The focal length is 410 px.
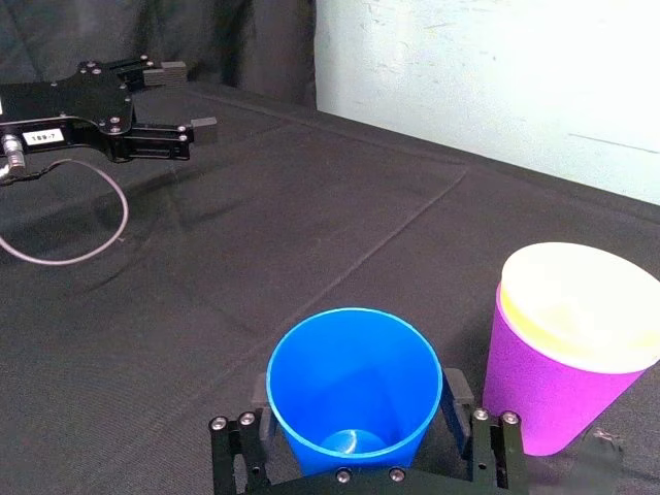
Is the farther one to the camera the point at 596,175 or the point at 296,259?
the point at 596,175

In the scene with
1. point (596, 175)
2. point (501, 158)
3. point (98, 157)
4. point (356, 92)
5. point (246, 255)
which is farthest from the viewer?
point (356, 92)

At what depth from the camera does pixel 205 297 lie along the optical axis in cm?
30.1

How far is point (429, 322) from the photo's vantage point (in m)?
0.28

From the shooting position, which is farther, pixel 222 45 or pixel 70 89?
pixel 222 45

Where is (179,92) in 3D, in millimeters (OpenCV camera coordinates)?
(-271, -286, 713)

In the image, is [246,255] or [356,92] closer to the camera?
[246,255]

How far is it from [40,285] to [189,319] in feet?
0.45

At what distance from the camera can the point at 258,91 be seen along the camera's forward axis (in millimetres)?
782

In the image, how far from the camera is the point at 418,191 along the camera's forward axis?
0.41m

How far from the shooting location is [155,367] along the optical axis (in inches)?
9.92

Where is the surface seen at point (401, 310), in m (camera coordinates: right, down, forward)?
(0.047, 0.040, 0.284)

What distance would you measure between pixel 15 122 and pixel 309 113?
0.41 metres

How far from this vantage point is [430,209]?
1.265ft

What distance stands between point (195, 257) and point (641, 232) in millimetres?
382

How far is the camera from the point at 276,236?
0.36 m

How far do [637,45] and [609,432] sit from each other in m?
0.55

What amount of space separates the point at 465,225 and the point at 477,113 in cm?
44.7

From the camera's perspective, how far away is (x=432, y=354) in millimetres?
158

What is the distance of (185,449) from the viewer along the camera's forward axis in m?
0.21

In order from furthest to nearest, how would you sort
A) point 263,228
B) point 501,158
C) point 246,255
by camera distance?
point 501,158 → point 263,228 → point 246,255

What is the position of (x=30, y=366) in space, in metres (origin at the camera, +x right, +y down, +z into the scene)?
(-0.193, 0.072, 0.256)

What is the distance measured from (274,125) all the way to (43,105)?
1.104 feet
